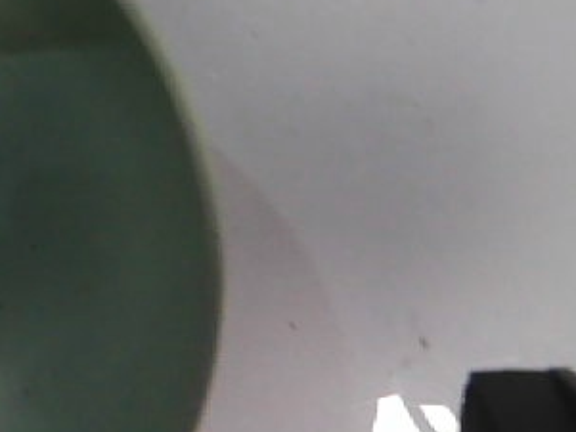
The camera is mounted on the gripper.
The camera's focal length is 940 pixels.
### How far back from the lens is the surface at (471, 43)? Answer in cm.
Estimated at 20.3 cm.

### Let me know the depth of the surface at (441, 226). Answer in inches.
I'd say 8.1 in.

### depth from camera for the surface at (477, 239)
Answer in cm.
About 20.5 cm.

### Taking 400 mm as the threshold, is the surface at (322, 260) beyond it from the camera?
no

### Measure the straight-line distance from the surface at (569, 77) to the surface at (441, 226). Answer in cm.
They're about 4.1 cm apart.

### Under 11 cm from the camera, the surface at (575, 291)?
no

